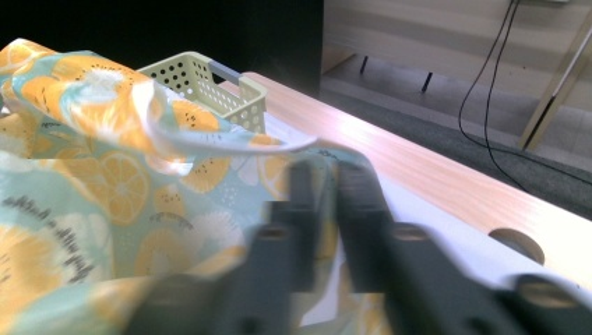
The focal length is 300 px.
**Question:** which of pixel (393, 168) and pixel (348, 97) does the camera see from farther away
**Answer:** pixel (348, 97)

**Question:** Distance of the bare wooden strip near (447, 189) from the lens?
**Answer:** 35.6 cm

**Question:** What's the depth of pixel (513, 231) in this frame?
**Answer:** 30.7 cm

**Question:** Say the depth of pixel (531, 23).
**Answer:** 100.8 cm

